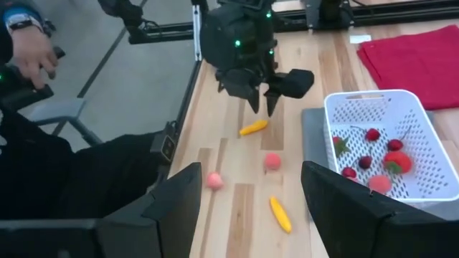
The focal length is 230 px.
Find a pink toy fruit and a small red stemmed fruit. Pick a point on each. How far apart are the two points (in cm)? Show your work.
Pink toy fruit: at (214, 183), depth: about 42.8 cm
Small red stemmed fruit: at (394, 143), depth: about 41.1 cm
Gap in the image plane: about 33.1 cm
Depth gap = 42.8 - 41.1 = 1.7 cm
Distance = sqrt(gap in the image plane^2 + depth gap^2) = sqrt(33.1^2 + 1.7^2) = 33.1 cm
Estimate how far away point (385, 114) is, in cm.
43.7
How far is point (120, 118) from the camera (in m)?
1.794
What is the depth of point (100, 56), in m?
2.356
